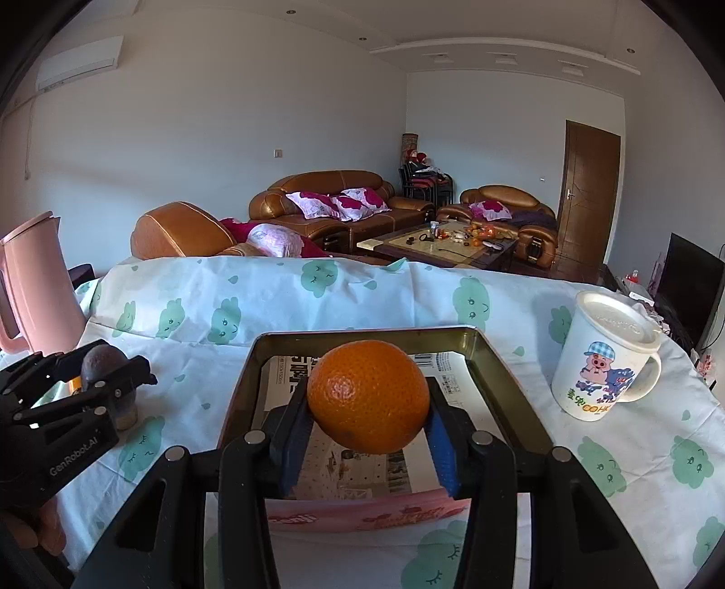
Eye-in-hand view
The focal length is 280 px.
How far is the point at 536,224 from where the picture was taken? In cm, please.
279 centimeters
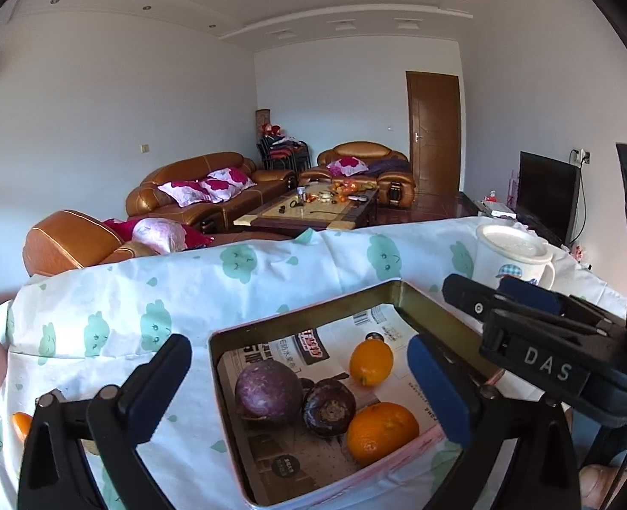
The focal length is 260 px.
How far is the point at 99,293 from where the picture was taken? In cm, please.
25 centimeters
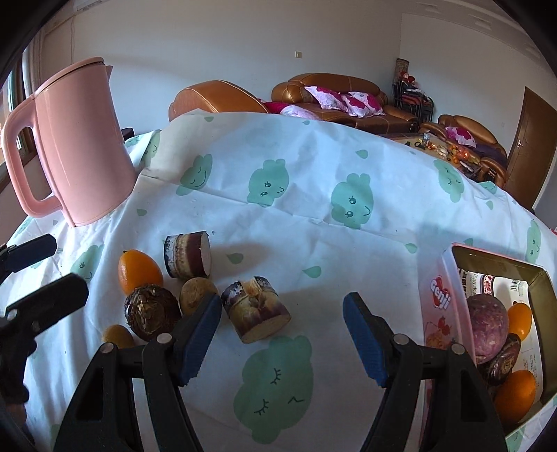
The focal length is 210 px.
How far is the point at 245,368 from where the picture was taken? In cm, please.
11 centimeters
